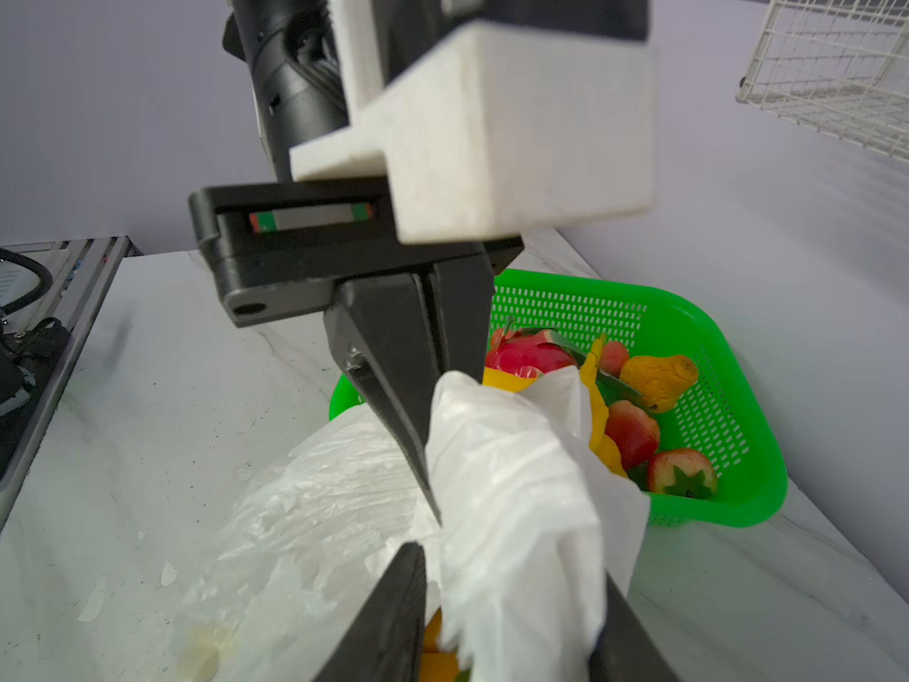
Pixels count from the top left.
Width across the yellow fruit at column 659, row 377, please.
55 mm
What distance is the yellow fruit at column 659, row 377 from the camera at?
416 mm
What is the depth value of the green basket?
379 mm
